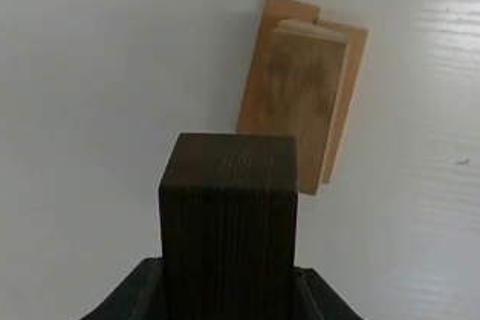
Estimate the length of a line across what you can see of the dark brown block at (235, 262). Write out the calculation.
Actual size: about 2.9 cm
Edge pixels: (164, 260), (293, 265)
Size in pixels = sqrt((293 - 164)^2 + (265 - 260)^2) = 129 px
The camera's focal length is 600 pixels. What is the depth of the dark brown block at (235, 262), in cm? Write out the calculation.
Depth = focal length * actual size / size in pixels = 600 * 2.9 / 129 = 13.5 cm
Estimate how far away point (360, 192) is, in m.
0.307
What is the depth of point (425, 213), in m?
0.302
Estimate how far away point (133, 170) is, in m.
0.336
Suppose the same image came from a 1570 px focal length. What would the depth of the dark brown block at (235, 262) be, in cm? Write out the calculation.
Depth = focal length * actual size / size in pixels = 1570 * 2.9 / 129 = 35.3 cm
